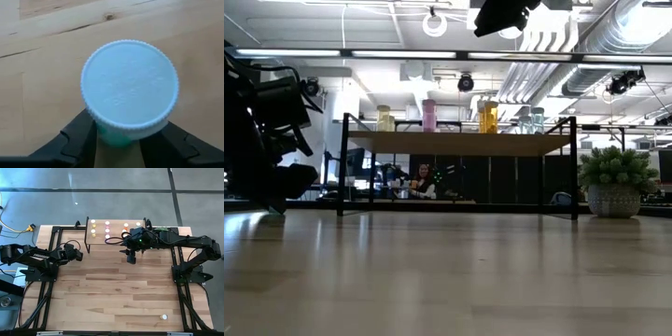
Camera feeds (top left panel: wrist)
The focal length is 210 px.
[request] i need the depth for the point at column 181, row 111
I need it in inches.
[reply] 4.4 in
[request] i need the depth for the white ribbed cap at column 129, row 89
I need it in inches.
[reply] 2.3 in
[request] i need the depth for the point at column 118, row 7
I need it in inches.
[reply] 5.7 in
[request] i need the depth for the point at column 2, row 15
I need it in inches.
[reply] 6.1 in
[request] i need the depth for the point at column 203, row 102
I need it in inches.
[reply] 4.5 in
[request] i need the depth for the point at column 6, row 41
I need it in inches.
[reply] 5.7 in
